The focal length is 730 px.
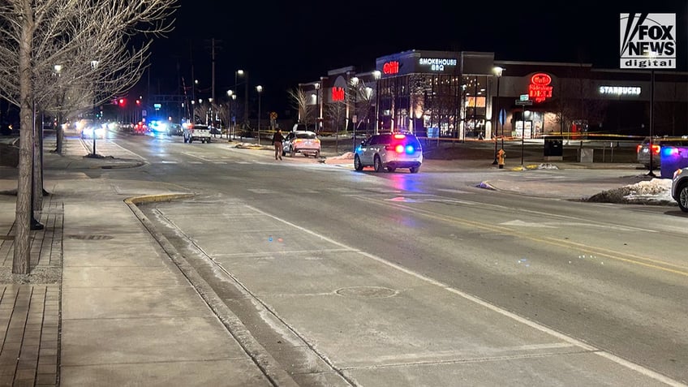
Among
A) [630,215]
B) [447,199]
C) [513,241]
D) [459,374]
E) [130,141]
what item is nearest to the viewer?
[459,374]

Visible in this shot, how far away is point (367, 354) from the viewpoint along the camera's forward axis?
20.5 feet

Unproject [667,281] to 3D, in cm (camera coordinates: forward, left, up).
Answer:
(924, -408, -112)

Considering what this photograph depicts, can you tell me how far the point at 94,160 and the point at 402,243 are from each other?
2837 centimetres

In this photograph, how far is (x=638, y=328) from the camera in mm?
7160

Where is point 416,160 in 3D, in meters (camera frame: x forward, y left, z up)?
(32.44, -3.22, 1.47)

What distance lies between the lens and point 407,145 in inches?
1266

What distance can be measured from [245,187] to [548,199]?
9340 millimetres

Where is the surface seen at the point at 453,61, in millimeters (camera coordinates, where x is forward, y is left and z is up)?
(75125, -11203, 13577)

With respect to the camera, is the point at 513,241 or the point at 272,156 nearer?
the point at 513,241

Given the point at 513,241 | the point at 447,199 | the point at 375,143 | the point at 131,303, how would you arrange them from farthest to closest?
the point at 375,143
the point at 447,199
the point at 513,241
the point at 131,303

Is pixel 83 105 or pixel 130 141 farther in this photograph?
pixel 130 141

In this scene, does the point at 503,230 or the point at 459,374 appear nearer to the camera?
the point at 459,374

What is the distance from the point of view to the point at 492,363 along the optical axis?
5.98 metres

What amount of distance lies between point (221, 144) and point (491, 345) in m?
59.9

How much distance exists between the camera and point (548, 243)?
40.4 ft

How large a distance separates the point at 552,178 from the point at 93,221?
21.1m

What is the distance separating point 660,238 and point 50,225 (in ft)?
36.2

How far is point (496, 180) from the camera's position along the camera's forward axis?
92.3 feet

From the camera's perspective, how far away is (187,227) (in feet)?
46.7

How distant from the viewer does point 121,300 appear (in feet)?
25.3

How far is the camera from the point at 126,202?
17438 millimetres

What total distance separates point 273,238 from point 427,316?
5790 mm
